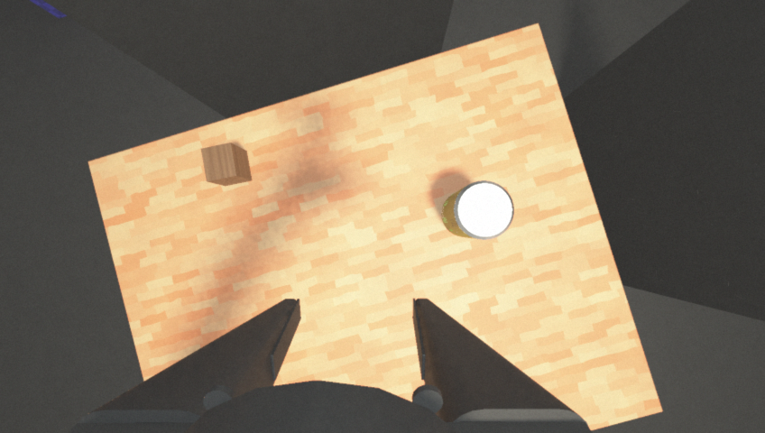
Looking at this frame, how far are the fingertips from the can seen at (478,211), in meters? 0.282
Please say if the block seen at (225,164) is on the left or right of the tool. left
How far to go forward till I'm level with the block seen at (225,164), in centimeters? 35.6
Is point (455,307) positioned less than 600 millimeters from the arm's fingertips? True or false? true
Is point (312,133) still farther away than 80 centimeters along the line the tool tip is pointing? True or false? false
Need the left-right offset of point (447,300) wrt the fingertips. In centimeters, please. 10.2 to the right
